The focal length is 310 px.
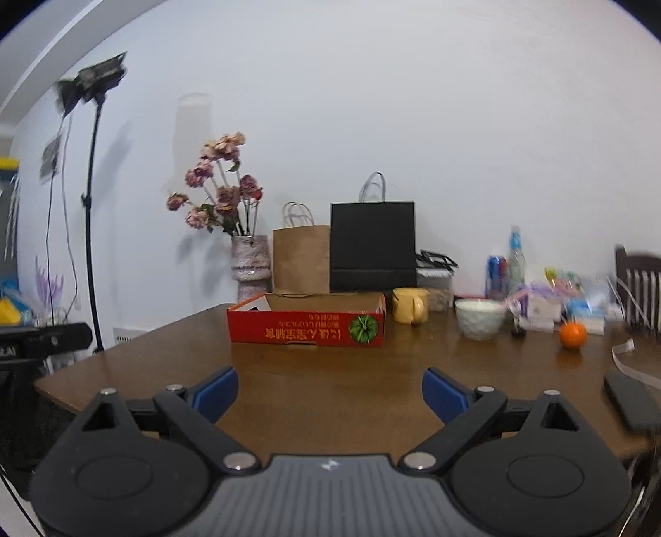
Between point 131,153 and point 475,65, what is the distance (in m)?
1.548

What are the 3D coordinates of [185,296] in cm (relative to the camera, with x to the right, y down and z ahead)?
(-60.8, -0.5, 119.0)

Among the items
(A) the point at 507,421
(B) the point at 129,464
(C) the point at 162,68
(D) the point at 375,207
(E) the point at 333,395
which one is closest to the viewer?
(B) the point at 129,464

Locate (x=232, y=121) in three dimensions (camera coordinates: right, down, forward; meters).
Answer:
(-0.385, -0.692, 1.019)

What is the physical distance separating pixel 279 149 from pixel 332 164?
0.690ft

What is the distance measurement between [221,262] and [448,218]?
0.835 m

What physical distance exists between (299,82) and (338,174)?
1.355 ft

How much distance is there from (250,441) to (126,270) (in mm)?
1344

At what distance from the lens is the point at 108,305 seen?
131.7 centimetres

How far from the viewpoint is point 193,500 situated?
0.041 metres

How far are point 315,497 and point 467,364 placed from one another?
0.500 meters

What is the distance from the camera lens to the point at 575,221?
2.621 feet

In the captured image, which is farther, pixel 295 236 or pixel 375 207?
pixel 295 236

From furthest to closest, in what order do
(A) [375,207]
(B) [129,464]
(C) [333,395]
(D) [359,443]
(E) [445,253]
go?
(E) [445,253] > (A) [375,207] > (C) [333,395] > (D) [359,443] > (B) [129,464]

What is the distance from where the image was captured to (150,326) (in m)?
1.264

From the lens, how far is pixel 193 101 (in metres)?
1.040

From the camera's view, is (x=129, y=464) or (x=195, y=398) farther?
(x=195, y=398)

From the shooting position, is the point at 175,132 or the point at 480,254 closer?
the point at 480,254

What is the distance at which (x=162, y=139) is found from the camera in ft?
3.605

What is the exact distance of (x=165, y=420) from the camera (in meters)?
0.074

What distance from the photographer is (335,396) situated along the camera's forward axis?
0.402 meters

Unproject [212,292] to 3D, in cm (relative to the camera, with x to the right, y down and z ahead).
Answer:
(-47.0, -2.2, 115.6)

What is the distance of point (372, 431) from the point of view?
315mm
